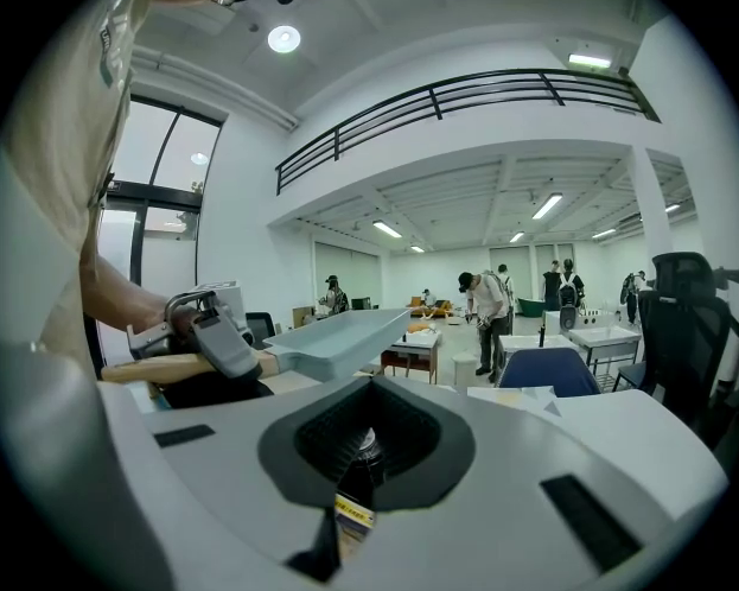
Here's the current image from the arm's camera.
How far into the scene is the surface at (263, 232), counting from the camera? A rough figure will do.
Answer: around 2.9 metres
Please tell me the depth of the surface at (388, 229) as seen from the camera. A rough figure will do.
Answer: around 3.4 metres
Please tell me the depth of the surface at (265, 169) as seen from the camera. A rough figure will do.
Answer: around 2.7 metres
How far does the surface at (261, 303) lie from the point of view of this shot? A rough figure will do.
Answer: around 2.9 metres
